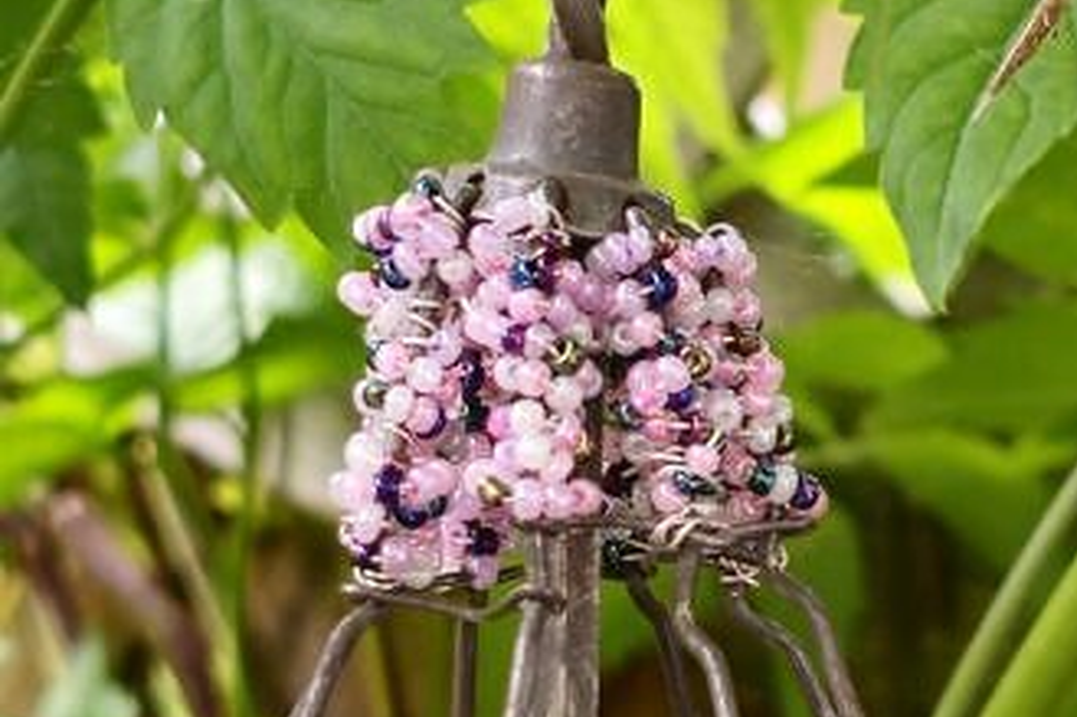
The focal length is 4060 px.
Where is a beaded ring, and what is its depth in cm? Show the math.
Location: (538, 374)
Endpoints: (361, 387), (780, 381)
Size in pixels = sqrt((780 - 361)**2 + (387 - 381)**2) = 419 px
True size ~ 4.4 cm
Distance from the camera = focal length * true size / size in pixels = 4060 * 4.4 / 419 = 42.6 cm
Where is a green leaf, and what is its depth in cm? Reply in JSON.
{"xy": [299, 24], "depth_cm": 51.8}
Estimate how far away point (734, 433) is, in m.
0.430
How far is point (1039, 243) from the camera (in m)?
0.704
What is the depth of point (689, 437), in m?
0.427
